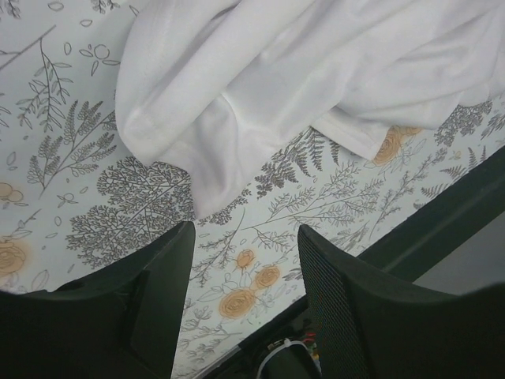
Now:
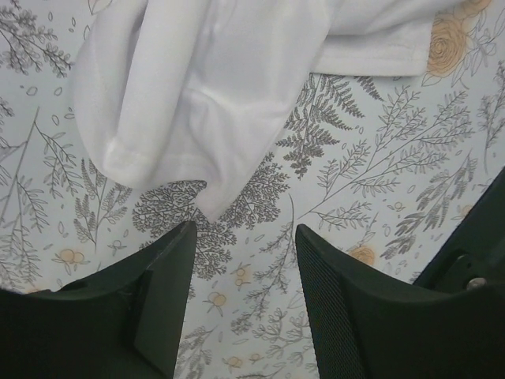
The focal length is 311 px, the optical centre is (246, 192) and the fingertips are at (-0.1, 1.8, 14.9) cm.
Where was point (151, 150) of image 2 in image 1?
[172, 134]
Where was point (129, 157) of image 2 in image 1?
[151, 132]
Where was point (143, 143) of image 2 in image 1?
[169, 125]
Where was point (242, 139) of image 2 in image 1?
[242, 154]
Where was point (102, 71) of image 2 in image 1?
[169, 36]
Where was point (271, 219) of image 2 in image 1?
[221, 222]
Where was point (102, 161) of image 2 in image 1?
[124, 124]
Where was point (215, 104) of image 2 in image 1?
[233, 115]
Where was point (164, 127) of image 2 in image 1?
[193, 119]
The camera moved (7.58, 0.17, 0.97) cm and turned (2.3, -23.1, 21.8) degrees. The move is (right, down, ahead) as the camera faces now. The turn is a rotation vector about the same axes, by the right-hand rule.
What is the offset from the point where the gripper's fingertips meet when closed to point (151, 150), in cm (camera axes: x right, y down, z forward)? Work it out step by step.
In image 1: (172, 134)
Lens distortion: small
Without the rotation = (172, 134) rotated by (-2.3, 23.1, -21.8) degrees = (283, 155)
Parallax in x = 283 - 151 = 132 px
Pixels from centre = 283 - 246 = 37 px
Depth = (focal length · move right - pixels from centre · move ahead) / parallax = (311 · 7.58 - 37 · 0.97) / 132 = (2357.38 - 35.89) / 132 = 2321.49 / 132 = 17.6 cm
Right of the camera = (x - centre x) · depth / focal length = (151 - 246) · 17.6 / 311 = -5.4 cm
Down from the camera = (y - centre y) · depth / focal length = (150 - 192) · 17.6 / 311 = -2.4 cm
From the fingertips = (right, down, depth) - fingertips = (-5.4, -2.4, 17.6) - (-0.1, 1.8, 14.9) = (-5.3, -4.2, 2.7) cm
Between the fingers? no
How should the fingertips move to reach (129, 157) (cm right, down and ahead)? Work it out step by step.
In image 1: (151, 132)
Lens distortion: small
Without the rotation = (151, 132) rotated by (-2.3, 23.1, -21.8) degrees = (264, 162)
Parallax in x = 264 - 129 = 135 px
Pixels from centre = 264 - 246 = 18 px
Depth = (focal length · move right - pixels from centre · move ahead) / parallax = (311 · 7.58 - 18 · 0.97) / 135 = (2357.38 - 17.46) / 135 = 2339.92 / 135 = 17.3 cm
Right of the camera = (x - centre x) · depth / focal length = (129 - 246) · 17.3 / 311 = -6.5 cm
Down from the camera = (y - centre y) · depth / focal length = (157 - 192) · 17.3 / 311 = -1.9 cm
From the fingertips = (right, down, depth) - fingertips = (-6.5, -1.9, 17.3) - (-0.1, 1.8, 14.9) = (-6.4, -3.7, 2.4) cm
Between the fingers? no
